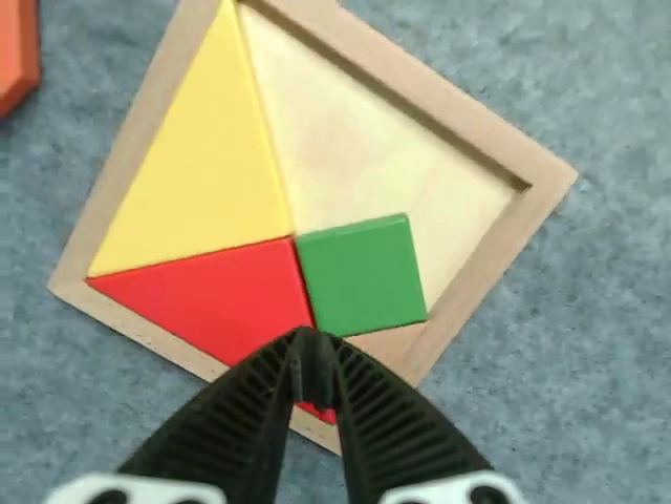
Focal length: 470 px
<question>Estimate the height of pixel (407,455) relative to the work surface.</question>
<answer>approximately 8cm</answer>
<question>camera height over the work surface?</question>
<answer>approximately 15cm</answer>
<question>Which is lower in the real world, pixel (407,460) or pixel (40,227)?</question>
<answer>pixel (40,227)</answer>
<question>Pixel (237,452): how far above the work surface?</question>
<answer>approximately 8cm</answer>
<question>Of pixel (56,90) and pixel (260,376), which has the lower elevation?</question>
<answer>pixel (56,90)</answer>
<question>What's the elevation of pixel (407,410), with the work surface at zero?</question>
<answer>approximately 6cm</answer>
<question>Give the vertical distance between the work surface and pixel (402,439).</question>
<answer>approximately 7cm</answer>
